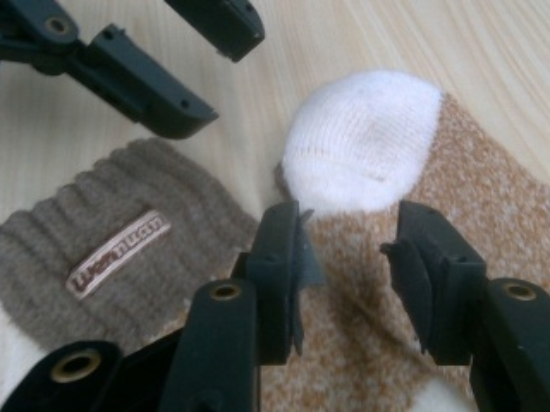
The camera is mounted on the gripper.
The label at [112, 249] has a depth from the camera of 13.9 centimeters.
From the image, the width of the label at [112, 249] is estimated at 1.1 centimeters.
